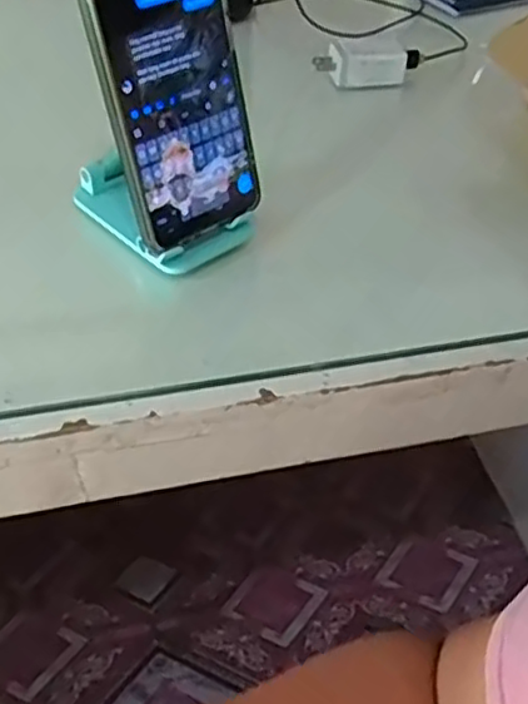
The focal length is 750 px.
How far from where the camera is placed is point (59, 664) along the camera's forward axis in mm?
1015

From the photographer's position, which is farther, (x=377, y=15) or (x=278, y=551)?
(x=278, y=551)

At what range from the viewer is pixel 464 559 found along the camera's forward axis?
3.796ft

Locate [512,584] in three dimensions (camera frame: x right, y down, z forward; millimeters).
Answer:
(355, 331, 1119)

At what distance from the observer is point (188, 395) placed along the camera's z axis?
0.363 metres

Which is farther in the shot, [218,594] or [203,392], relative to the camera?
[218,594]

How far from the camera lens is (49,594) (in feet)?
3.570

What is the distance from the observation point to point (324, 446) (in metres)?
0.403

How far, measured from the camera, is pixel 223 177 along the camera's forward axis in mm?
419

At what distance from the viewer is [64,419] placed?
353 millimetres

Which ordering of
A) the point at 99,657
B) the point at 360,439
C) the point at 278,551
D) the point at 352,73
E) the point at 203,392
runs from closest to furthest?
the point at 203,392, the point at 360,439, the point at 352,73, the point at 99,657, the point at 278,551

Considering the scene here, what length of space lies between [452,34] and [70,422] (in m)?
0.529

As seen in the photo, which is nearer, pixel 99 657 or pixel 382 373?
pixel 382 373

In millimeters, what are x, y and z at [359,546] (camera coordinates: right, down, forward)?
(145, 297, 1179)

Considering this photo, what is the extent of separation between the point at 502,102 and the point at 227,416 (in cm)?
38.0

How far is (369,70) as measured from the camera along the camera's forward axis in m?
0.592

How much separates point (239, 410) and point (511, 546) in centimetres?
92.4

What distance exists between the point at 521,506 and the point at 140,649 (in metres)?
0.578

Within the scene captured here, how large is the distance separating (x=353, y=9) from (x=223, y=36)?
0.369m

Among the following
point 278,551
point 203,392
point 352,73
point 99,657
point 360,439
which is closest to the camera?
point 203,392

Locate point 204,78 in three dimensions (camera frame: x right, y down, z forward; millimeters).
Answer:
(-32, -146, 391)

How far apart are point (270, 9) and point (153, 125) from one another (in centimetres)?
38.4

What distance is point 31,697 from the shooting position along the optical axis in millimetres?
986
